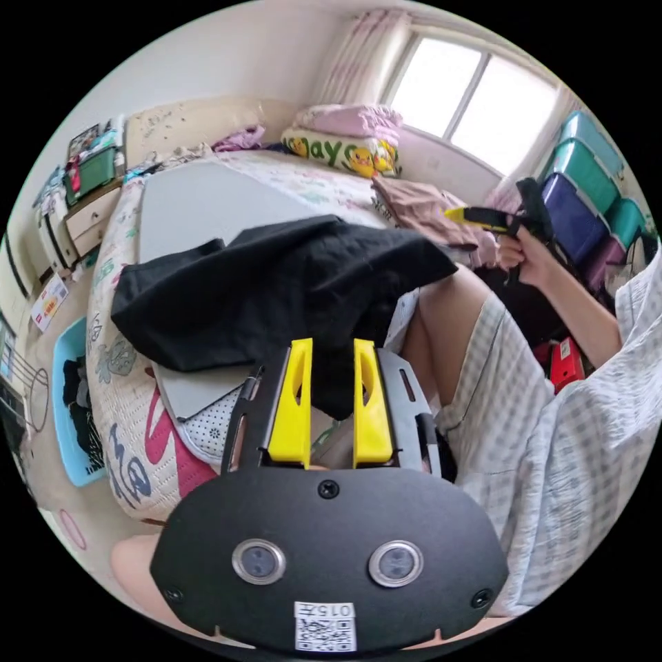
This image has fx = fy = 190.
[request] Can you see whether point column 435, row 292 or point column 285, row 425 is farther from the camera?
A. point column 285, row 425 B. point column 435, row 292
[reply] B
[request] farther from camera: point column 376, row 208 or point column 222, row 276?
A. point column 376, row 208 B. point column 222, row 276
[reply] A
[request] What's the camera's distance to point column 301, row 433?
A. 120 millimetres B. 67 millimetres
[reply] B
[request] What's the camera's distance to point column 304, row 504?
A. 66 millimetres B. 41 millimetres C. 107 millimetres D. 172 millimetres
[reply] B
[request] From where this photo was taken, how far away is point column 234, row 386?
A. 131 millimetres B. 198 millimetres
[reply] B
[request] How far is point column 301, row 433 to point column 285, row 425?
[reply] 7 millimetres
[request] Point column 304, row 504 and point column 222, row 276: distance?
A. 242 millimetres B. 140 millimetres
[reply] A
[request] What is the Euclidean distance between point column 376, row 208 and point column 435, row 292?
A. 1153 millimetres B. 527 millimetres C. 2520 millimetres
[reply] B
